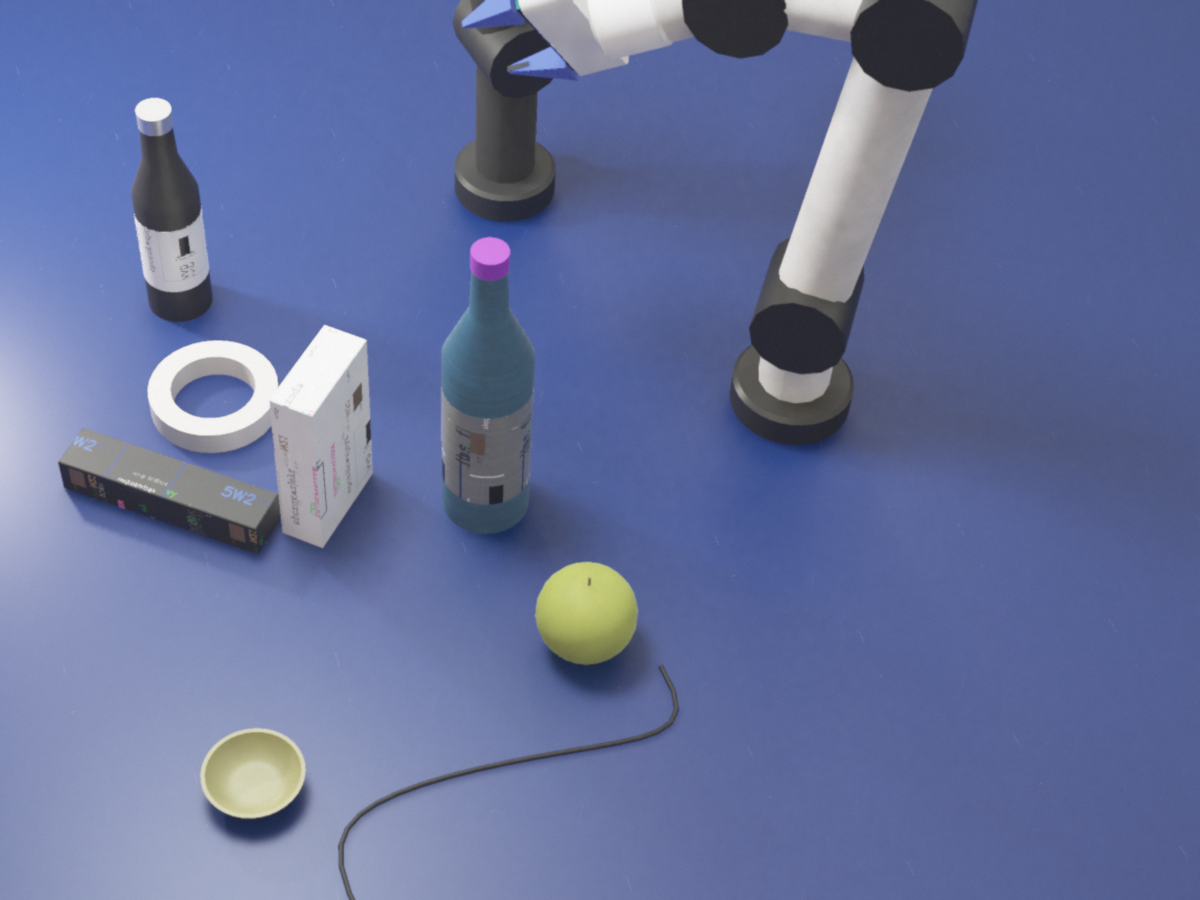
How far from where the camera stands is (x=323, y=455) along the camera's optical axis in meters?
1.65

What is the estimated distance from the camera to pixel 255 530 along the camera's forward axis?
5.540 feet

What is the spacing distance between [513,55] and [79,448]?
1.738 ft

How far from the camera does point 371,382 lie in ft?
6.07

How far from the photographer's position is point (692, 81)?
216.3 centimetres

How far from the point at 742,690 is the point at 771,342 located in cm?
30.8

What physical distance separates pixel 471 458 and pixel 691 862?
37.8 cm

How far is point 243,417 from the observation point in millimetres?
1783

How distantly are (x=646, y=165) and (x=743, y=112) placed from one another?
0.456 feet

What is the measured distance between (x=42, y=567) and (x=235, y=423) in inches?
8.24

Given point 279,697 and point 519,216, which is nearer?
point 279,697

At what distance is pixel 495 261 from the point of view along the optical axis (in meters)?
1.53

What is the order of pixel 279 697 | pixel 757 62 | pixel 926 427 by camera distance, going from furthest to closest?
pixel 757 62 → pixel 926 427 → pixel 279 697

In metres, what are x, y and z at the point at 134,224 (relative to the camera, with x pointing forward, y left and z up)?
(1.971, 0.456, 0.221)

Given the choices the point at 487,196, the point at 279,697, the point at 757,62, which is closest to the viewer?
the point at 279,697

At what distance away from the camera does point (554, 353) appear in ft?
6.20

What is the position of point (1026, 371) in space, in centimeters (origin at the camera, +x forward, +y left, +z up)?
(190.7, -40.5, 7.4)

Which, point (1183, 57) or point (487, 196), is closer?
point (487, 196)

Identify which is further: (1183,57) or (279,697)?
(1183,57)

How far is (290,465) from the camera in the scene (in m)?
1.65

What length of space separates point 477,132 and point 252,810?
736 mm

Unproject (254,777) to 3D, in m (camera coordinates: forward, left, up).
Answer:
(1.568, 0.270, -0.255)

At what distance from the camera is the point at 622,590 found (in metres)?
1.62
